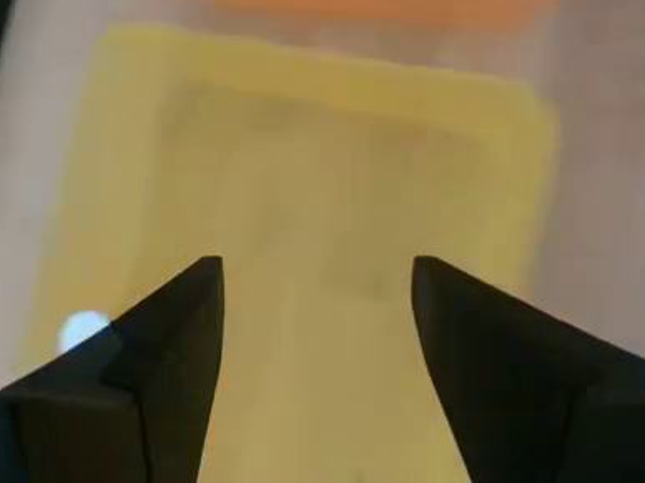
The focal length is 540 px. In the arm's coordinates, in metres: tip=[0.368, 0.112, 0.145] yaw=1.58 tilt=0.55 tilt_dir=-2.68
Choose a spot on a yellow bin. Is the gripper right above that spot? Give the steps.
Yellow bin: at (306, 165)
Spot straight below the gripper: (378, 272)
Gap right in the image ≈ -0.034 m
Gap up in the image ≈ 0.052 m
Image right, in the arm's axes = (cos(yaw), sin(yaw)) = (cos(1.58), sin(1.58)) = (-0.009, 1.000)
Image up, in the arm's axes = (-sin(yaw), cos(yaw)) = (-1.000, -0.009)
Move = gap right · image right + gap up · image up = -0.034 · (-0.009, 1.000) + 0.052 · (-1.000, -0.009) = (-0.052, -0.034) m
Target = tip + move = (0.368, 0.112) + (-0.052, -0.034) = (0.316, 0.078) m
Length of the move = √((-0.052)² + (-0.034)²) = 0.062 m
Lined up (within 0.02 m)? 0.062 ≥ 0.02, so no
